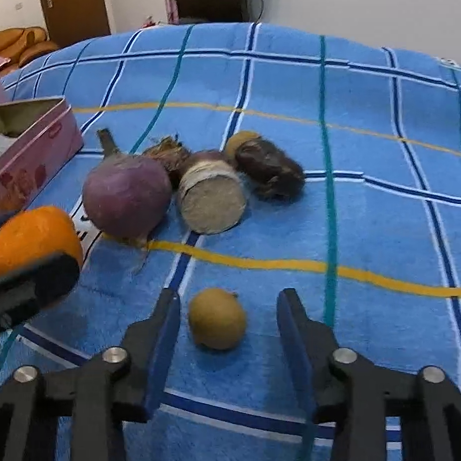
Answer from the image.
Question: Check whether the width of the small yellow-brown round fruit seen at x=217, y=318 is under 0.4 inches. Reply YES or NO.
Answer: NO

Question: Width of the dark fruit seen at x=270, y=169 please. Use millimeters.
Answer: It's about 30 millimeters across.

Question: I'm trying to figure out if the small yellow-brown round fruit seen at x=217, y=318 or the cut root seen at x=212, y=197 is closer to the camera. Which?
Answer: The small yellow-brown round fruit is closer.

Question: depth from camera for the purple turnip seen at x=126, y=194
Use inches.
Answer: Maybe 5.9 inches.

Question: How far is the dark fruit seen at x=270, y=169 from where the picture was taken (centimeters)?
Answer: Its depth is about 16.7 centimeters.

